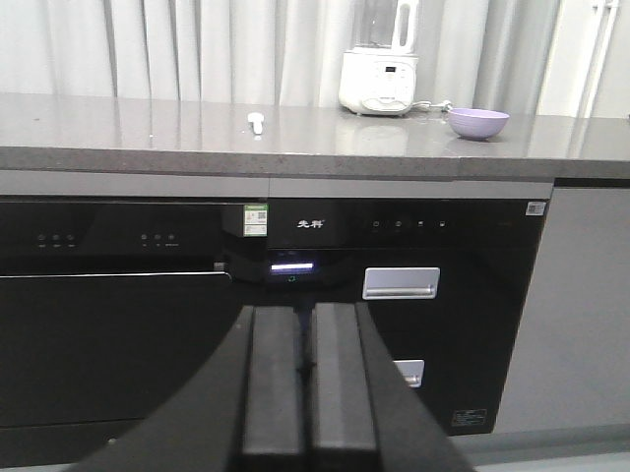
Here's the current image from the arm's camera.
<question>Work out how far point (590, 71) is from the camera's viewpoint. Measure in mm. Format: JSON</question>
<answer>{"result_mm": 1582}</answer>
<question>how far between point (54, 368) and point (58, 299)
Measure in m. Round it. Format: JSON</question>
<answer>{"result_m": 0.16}</answer>
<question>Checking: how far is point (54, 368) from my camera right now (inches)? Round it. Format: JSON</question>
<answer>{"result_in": 38}</answer>
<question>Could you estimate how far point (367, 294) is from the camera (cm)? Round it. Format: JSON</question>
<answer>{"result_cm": 105}</answer>
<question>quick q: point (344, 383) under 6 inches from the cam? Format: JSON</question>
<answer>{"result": true}</answer>
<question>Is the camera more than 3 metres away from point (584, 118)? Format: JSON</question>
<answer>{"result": false}</answer>
